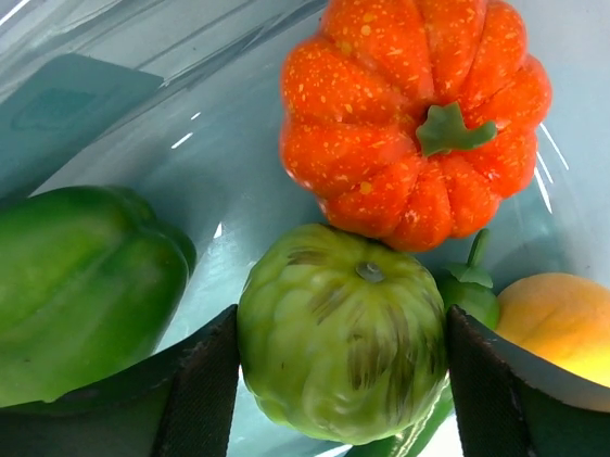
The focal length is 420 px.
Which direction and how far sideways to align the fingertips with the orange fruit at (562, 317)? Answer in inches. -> right by 3 inches
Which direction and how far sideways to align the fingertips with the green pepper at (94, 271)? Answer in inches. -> left by 3 inches
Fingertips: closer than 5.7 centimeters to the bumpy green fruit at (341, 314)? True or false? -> true
